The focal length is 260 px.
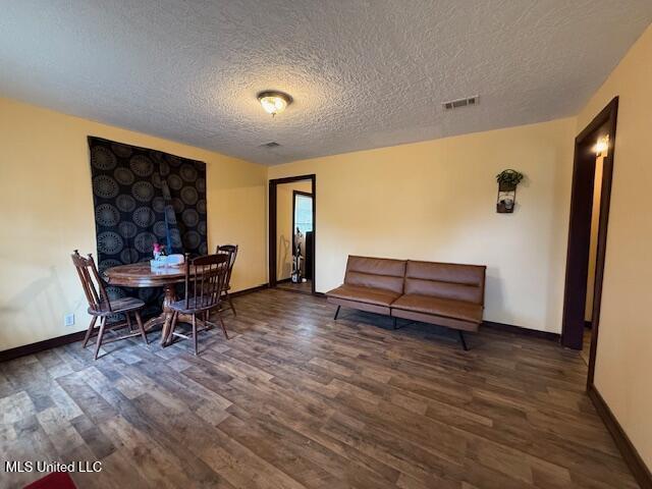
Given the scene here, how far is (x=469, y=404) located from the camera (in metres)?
1.90

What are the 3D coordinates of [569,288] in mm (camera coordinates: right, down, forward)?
(2539, 461, 2738)

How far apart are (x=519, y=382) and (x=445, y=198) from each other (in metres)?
2.17

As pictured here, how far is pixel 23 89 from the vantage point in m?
2.25

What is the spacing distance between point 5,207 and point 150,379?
6.97 ft

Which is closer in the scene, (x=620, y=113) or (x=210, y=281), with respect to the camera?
(x=620, y=113)

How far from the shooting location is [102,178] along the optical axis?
117 inches

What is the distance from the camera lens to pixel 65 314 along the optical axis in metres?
2.80

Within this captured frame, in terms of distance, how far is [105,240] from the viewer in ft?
9.98

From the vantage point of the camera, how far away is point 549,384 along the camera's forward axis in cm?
213

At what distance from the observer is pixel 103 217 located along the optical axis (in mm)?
3018

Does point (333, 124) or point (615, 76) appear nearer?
point (615, 76)

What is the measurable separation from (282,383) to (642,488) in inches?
82.1

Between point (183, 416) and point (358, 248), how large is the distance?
3077 millimetres

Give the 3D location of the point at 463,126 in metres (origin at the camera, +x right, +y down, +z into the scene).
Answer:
(1.59, -1.37, 3.05)

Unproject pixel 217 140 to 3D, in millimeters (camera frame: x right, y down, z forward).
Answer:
(-1477, -1422, 3582)

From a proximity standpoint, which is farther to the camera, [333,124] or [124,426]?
[333,124]

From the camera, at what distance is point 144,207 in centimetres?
335

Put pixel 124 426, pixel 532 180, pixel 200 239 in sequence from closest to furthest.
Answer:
1. pixel 124 426
2. pixel 532 180
3. pixel 200 239

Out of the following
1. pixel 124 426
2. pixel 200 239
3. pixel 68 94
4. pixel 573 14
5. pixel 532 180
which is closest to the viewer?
pixel 573 14

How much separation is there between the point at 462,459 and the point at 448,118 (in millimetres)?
2941

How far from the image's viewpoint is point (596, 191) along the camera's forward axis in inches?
123

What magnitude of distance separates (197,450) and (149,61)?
2567 mm
